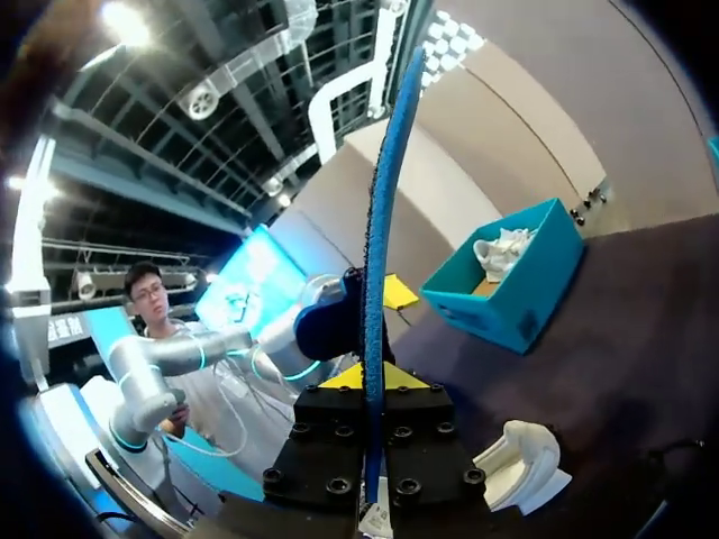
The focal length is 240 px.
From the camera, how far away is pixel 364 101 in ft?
14.970

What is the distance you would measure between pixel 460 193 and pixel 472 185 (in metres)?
0.237

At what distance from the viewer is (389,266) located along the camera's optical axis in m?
1.885

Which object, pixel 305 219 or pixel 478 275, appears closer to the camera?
pixel 478 275

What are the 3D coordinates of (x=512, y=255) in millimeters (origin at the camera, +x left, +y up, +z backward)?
(-331, 50, -500)

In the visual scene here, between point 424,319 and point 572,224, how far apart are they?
0.623 metres

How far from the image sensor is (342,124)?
5012mm

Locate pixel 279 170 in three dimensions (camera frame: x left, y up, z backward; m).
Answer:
(2.309, 2.558, -4.960)

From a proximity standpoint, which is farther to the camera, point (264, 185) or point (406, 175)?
point (264, 185)

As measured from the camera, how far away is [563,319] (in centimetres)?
32.3

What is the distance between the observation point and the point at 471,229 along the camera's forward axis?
69.55 inches

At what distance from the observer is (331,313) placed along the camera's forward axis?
26.9cm

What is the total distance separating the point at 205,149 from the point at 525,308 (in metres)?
4.988

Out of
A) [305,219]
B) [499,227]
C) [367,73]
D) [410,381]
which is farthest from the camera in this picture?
[367,73]

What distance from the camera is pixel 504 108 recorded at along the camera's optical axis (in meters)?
1.489

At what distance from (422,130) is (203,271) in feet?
20.120

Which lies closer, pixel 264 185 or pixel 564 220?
pixel 564 220

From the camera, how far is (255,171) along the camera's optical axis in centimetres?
485.0

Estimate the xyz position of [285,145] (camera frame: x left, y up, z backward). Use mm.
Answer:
(2074, 3045, -4621)

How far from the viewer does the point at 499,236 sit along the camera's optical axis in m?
0.621

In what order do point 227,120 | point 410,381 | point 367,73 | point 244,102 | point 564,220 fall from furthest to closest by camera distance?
point 367,73 > point 227,120 > point 244,102 > point 564,220 > point 410,381

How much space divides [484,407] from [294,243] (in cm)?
190.5

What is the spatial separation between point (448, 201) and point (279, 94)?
396.0 cm
